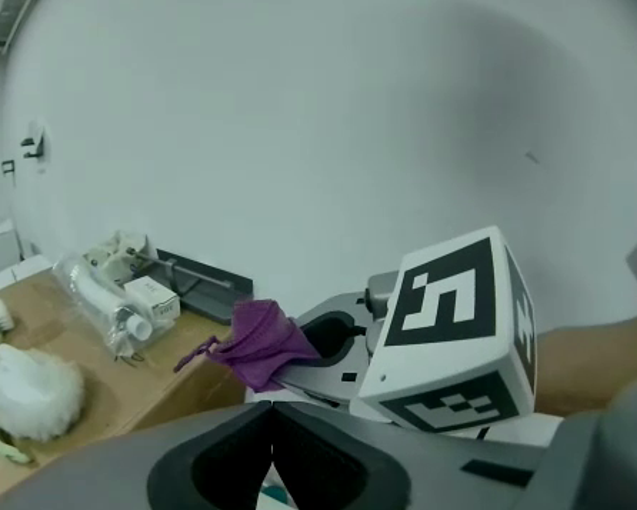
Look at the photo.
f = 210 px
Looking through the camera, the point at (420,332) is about 85 mm away.
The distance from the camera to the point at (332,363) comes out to 145 mm.
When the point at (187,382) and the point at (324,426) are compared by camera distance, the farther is the point at (187,382).
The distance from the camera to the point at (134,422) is 141 mm.
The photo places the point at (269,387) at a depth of 158 mm.
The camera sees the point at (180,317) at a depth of 347 mm.
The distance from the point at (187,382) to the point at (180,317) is 152 mm.
